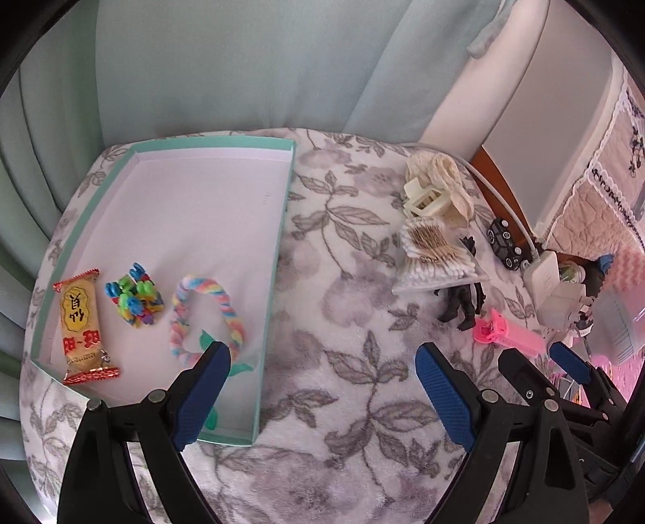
Q1. I need to know which of point x=301, y=171 and point x=452, y=252 is farther from the camera.
A1. It's point x=301, y=171.

Q2. Report the depth value at point x=413, y=319.
A2. Its depth is about 20.4 cm.

Q3. From the camera's point of view, is point x=241, y=327 or point x=483, y=95 farther away?
A3. Point x=483, y=95, by depth.

